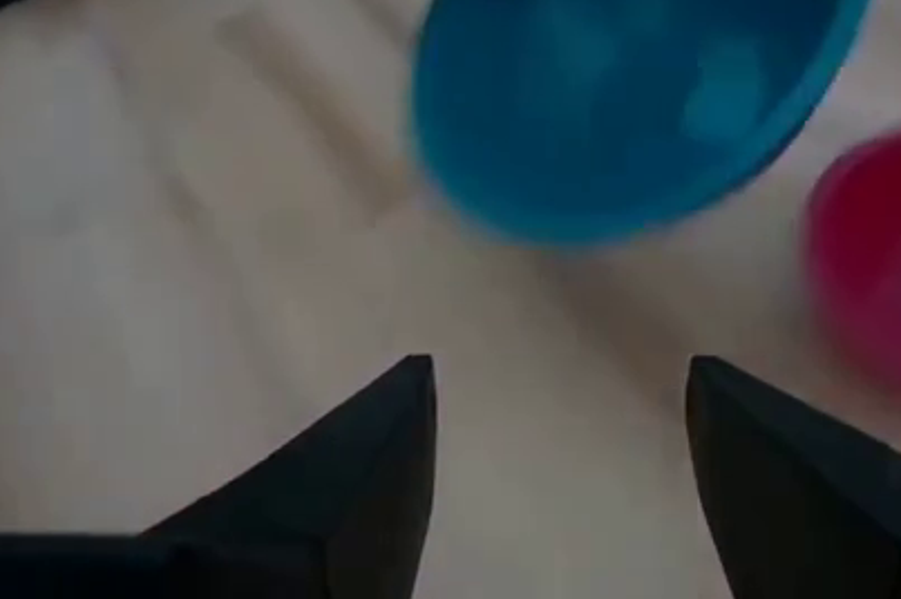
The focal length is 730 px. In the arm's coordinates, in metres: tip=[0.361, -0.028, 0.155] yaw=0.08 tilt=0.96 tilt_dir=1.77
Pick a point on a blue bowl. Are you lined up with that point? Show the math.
Blue bowl: at (629, 56)
Spot straight below the gripper: (597, 583)
Error right in the image ≈ 0.026 m
Error up in the image ≈ 0.149 m
Image right, in the arm's axes = (cos(yaw), sin(yaw)) = (cos(0.08), sin(0.08)) = (0.997, 0.080)
Image up, in the arm's axes = (-sin(yaw), cos(yaw)) = (-0.080, 0.997)
Move = error right · image right + error up · image up = 0.026 · (0.997, 0.080) + 0.149 · (-0.080, 0.997) = (0.014, 0.151) m
New position = tip + move = (0.361, -0.028) + (0.014, 0.151) = (0.375, 0.123) m
Distance to move = √(0.014² + 0.151²) = 0.152 m
Lined up (within 0.02 m)? 0.152 ≥ 0.02, so no
